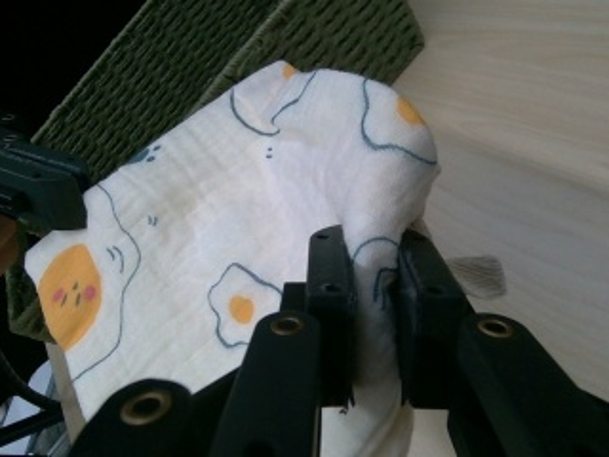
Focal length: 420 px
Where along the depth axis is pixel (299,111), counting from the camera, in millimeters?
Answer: About 141 millimeters.
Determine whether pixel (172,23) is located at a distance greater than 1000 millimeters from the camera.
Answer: No.
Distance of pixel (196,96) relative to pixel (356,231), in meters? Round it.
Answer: About 0.50 meters.
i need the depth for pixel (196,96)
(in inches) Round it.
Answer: About 21 inches.
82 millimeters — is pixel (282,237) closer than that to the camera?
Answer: No.
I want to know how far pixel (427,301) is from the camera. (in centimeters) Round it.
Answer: About 7 centimeters.
